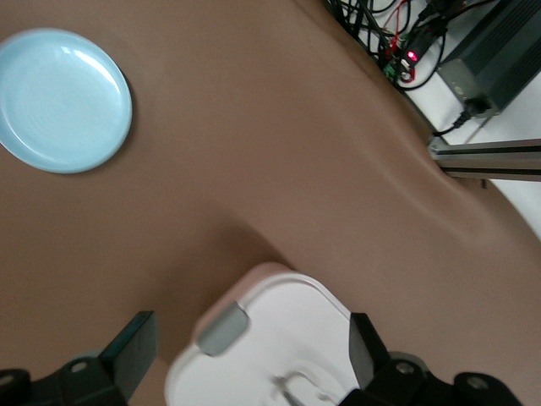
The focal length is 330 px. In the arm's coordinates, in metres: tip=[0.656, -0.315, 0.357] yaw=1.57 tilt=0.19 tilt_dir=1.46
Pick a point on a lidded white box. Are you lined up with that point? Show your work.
Lidded white box: at (279, 338)
Where the gripper would land: (222, 222)
Gap right in the image ≈ 0.057 m
Gap up in the image ≈ -0.121 m
Image right, in the arm's axes = (cos(yaw), sin(yaw)) = (cos(1.57), sin(1.57)) = (0.001, 1.000)
Image up, in the arm's axes = (-sin(yaw), cos(yaw)) = (-1.000, 0.001)
Move = gap right * image right + gap up * image up = 0.057 * (0.001, 1.000) + (-0.121) * (-1.000, 0.001) = (0.121, 0.057) m
Target = tip + move = (0.656, -0.315) + (0.121, 0.057) = (0.777, -0.258) m
Length of the move = sqrt(0.121^2 + 0.057^2) = 0.134 m
Lined up (within 0.02 m)? 0.134 >= 0.02, so no
